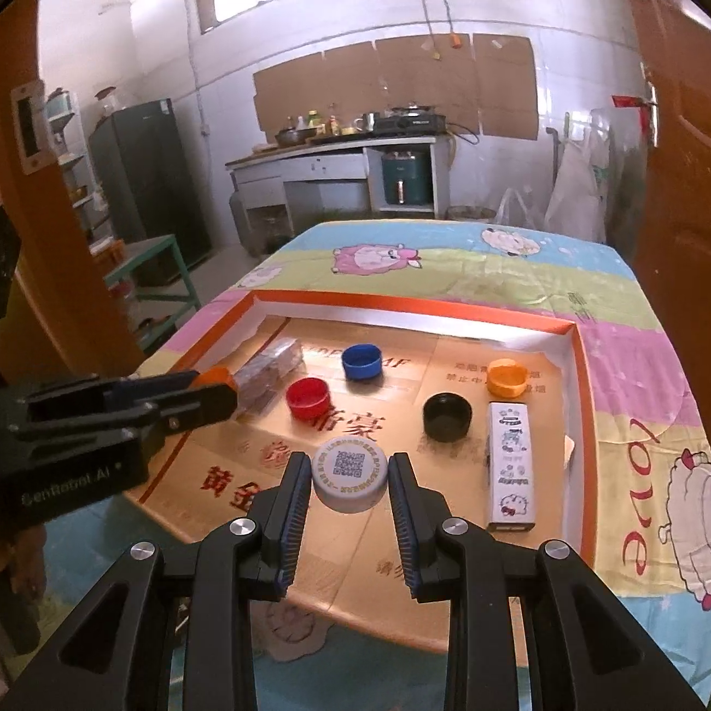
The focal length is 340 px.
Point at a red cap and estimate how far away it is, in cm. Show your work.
Pixel: (308, 397)
Opposite edges: (300, 378), (318, 421)
Size in pixels = sqrt((318 - 300)**2 + (421 - 378)**2) = 47 px
Actual size ~ 3.3 cm
Depth = focal length * actual size / size in pixels = 340 * 3.3 / 47 = 23.9 cm
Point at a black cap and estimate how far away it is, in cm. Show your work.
Pixel: (447, 417)
Opposite edges: (447, 392), (447, 443)
Size in pixels = 443 - 392 = 51 px
Actual size ~ 3.1 cm
Depth = focal length * actual size / size in pixels = 340 * 3.1 / 51 = 20.7 cm
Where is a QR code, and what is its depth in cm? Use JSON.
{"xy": [350, 473], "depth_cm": 12.0}
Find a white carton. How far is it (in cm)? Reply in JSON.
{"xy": [510, 465], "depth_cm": 16.1}
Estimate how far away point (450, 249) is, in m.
0.410
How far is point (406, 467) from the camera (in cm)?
11.0
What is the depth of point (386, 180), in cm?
150.2
